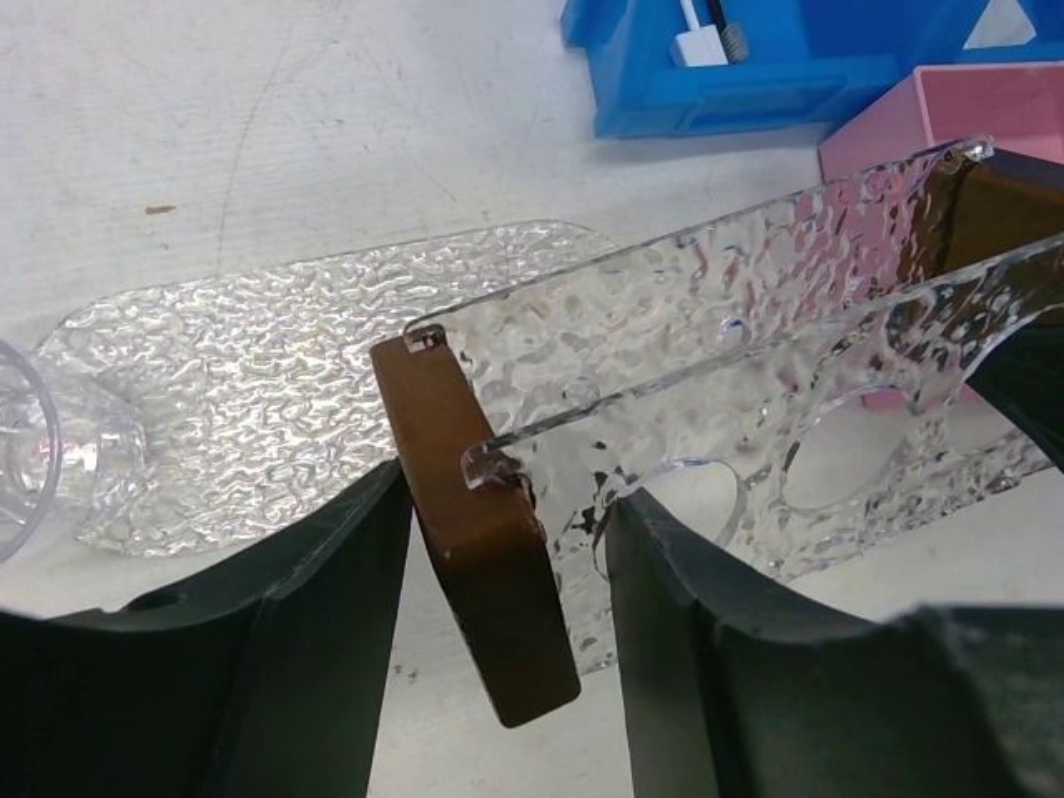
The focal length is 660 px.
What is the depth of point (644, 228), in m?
0.329
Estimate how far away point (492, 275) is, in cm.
31.2
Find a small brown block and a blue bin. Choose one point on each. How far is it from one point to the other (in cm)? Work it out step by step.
Small brown block: at (482, 532), depth ≈ 10.9 cm
Blue bin: at (843, 75), depth ≈ 29.3 cm
Difference across the image ≈ 22.8 cm
Depth difference = 29.3 - 10.9 = 18.4 cm
Straight-line distance = √(difference across the image² + depth difference²) = √(22.8² + 18.4²) = 29.3 cm
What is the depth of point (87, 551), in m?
0.272
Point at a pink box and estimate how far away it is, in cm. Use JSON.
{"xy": [1006, 100], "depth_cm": 32.4}
